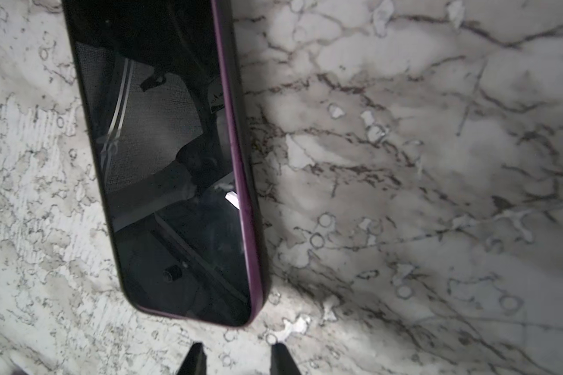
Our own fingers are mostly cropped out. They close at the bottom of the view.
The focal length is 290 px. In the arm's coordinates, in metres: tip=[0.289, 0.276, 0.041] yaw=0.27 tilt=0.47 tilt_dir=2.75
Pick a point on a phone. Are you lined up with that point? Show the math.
Phone: at (146, 1)
Going straight down, the gripper lands at: (263, 309)
Gap right in the picture ~ -0.039 m
Gap up in the picture ~ 0.110 m
Picture right, in the arm's axes = (cos(yaw), sin(yaw)) = (cos(0.27), sin(0.27)) = (0.964, 0.267)
Picture up, in the arm's axes = (-sin(yaw), cos(yaw)) = (-0.267, 0.964)
Move = gap right * picture right + gap up * picture up = -0.039 * (0.964, 0.267) + 0.110 * (-0.267, 0.964) = (-0.067, 0.096) m
Goal = tip + move = (0.289, 0.276) + (-0.067, 0.096) = (0.222, 0.372) m
Distance to move = sqrt((-0.067)**2 + 0.096**2) = 0.117 m
Lined up (within 0.02 m)? 0.117 >= 0.02, so no
